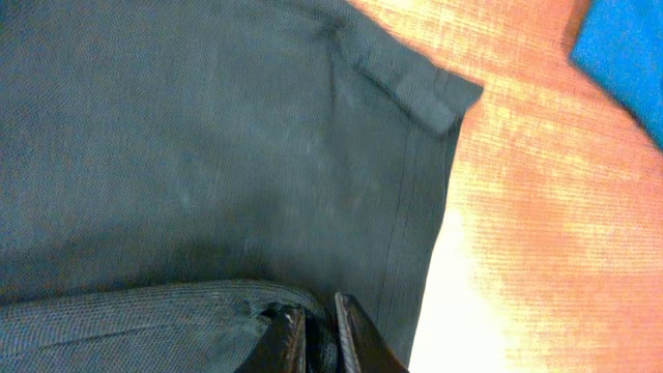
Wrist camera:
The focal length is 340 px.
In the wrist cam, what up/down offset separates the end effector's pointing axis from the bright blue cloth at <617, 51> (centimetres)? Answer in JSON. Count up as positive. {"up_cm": 6.3}
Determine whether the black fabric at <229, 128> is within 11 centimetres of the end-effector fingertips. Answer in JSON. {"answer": true}
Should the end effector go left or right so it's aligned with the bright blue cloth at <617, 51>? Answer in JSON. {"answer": "right"}
